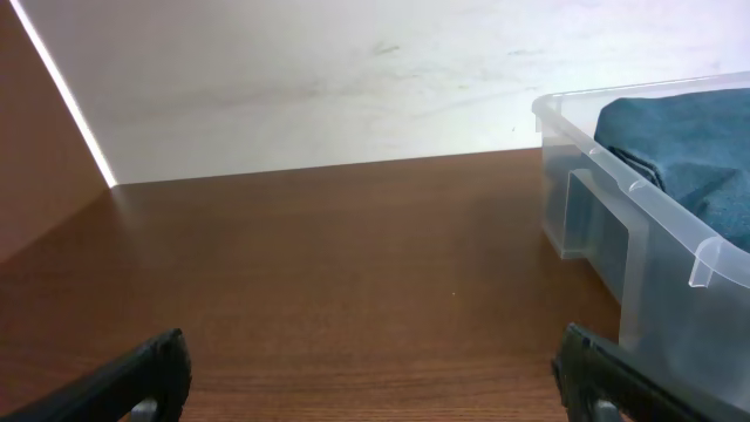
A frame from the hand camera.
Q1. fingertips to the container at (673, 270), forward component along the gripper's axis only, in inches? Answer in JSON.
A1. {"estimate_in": 4.2}

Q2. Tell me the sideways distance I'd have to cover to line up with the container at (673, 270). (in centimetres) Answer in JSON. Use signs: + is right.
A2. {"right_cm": 16.7}

